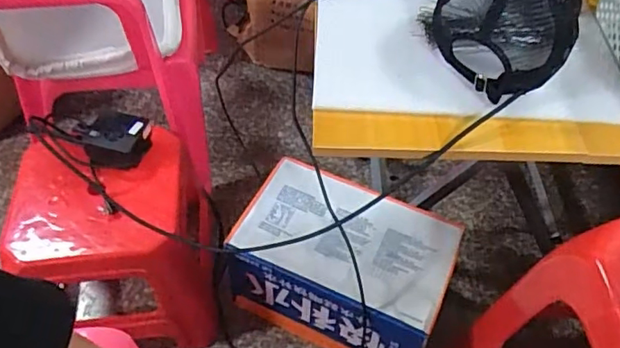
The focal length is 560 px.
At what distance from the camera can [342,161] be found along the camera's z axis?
122.4cm

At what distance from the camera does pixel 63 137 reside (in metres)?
0.861

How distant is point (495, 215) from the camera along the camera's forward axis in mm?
1148

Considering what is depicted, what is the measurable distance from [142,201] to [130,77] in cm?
22.7

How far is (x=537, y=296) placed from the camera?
689 millimetres

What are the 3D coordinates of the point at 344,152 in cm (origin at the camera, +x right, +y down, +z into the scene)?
(3.8, -2.4, 60.2)

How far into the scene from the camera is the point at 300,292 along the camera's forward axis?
33.70 inches

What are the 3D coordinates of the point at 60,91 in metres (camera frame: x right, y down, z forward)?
(-0.422, -0.140, 0.939)

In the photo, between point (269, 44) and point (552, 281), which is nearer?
point (552, 281)

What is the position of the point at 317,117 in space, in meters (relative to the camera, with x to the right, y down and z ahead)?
(0.009, -0.066, 0.640)

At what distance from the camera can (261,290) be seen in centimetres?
92.3

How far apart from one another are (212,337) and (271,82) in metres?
0.641

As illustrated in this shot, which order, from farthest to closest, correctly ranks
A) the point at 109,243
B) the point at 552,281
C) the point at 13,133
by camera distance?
the point at 13,133, the point at 109,243, the point at 552,281

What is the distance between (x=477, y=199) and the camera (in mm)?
1168

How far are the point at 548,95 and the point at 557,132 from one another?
0.143ft

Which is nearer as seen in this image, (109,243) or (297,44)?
(109,243)

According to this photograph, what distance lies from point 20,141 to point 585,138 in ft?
3.538

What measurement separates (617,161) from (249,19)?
102.4cm

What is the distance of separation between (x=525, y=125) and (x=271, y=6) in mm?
827

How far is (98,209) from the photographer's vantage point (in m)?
0.806

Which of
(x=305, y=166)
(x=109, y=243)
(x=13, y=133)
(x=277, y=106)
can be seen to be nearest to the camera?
(x=109, y=243)

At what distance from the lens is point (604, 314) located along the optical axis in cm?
58.1
